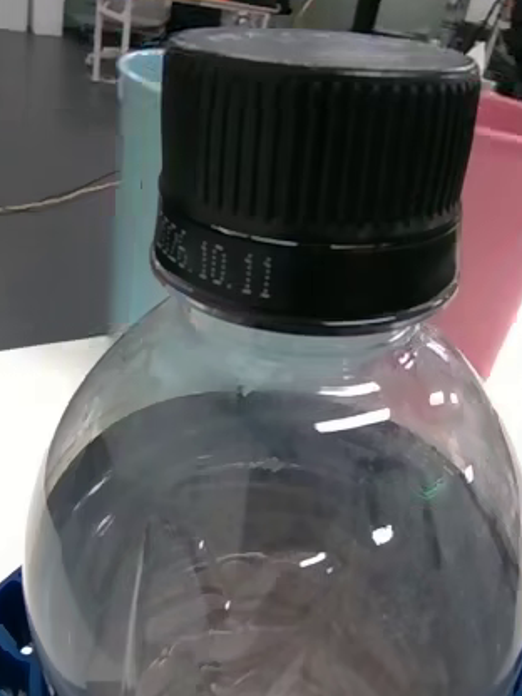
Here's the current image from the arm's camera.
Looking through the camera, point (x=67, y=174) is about 3.148 metres away.
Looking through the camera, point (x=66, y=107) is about 4.134 metres away.
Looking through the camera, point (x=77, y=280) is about 2.291 metres away.
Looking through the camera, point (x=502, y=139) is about 0.374 metres away.
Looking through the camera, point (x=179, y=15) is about 5.633 metres away.
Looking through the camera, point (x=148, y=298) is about 0.373 metres away.
